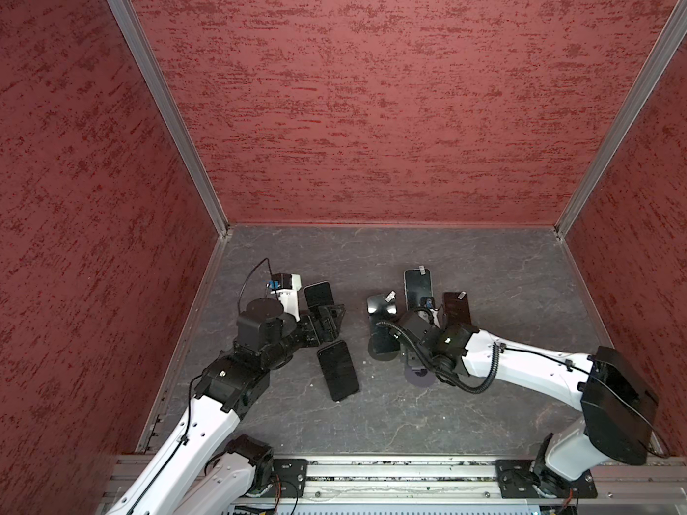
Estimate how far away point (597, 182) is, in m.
1.09
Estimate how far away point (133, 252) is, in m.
0.82
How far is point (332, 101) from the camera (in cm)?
91.1
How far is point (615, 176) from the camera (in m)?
1.01
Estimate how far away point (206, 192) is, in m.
1.13
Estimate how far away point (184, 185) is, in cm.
104.5
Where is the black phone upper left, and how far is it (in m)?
(315, 295), 0.912 m
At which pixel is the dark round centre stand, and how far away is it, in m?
(385, 357), 0.924 m
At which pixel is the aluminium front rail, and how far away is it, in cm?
(326, 477), 77.0 cm
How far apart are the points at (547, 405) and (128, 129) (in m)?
1.17
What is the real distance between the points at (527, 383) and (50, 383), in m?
0.79
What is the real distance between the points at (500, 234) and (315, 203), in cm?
63.9
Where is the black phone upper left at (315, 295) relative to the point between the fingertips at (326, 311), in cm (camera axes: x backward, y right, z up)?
-15.9, -5.2, 2.0
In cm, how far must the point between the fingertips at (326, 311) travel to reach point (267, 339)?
20.5
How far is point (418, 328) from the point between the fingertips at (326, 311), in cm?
20.5
